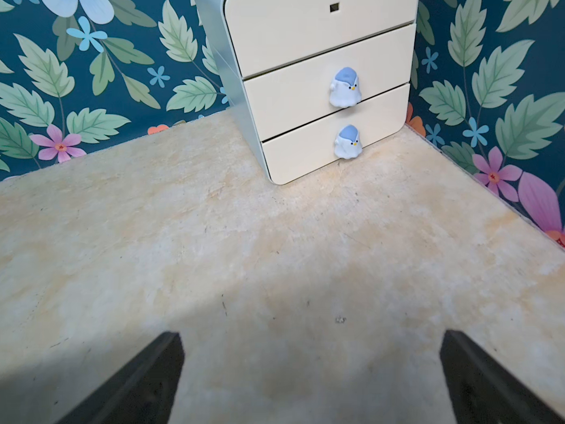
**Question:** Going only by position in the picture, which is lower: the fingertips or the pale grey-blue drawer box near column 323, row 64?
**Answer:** the fingertips

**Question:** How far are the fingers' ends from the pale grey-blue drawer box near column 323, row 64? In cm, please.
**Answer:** 20.2 centimeters

